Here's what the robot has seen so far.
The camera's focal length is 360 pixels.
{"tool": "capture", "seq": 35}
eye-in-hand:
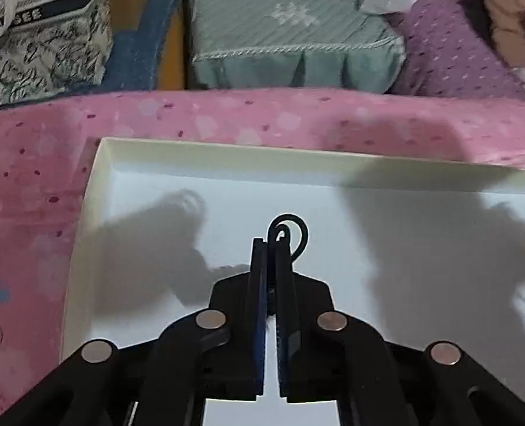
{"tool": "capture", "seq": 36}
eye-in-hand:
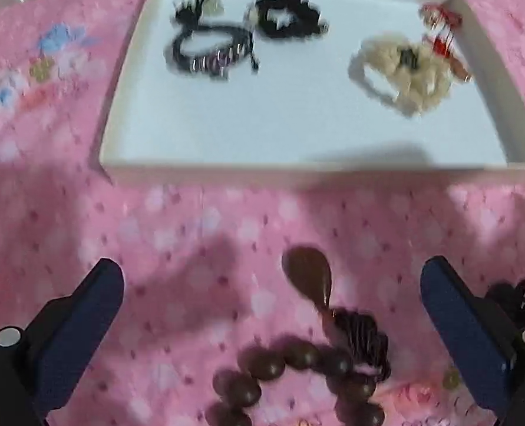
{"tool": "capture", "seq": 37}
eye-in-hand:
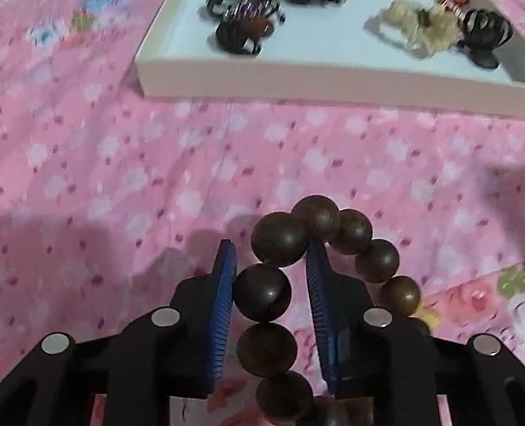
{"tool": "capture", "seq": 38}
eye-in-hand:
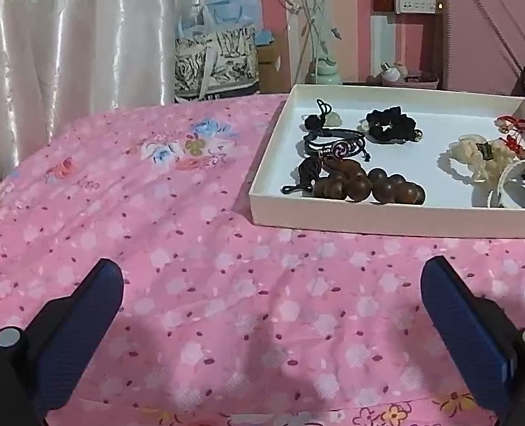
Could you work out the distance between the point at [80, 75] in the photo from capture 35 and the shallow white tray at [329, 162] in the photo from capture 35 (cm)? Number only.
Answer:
50.0
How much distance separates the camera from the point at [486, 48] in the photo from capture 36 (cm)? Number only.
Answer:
28.0
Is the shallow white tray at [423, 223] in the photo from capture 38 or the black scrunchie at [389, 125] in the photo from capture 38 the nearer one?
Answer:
shallow white tray
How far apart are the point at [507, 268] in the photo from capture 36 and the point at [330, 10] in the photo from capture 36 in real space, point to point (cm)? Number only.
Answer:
28.5
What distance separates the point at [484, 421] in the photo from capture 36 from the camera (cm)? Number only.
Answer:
17.4
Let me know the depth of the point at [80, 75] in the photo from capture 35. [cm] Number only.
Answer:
50.8
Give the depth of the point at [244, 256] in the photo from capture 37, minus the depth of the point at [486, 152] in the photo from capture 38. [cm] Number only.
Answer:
-15.5
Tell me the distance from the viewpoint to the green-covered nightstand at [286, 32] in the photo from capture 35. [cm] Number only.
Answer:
68.4
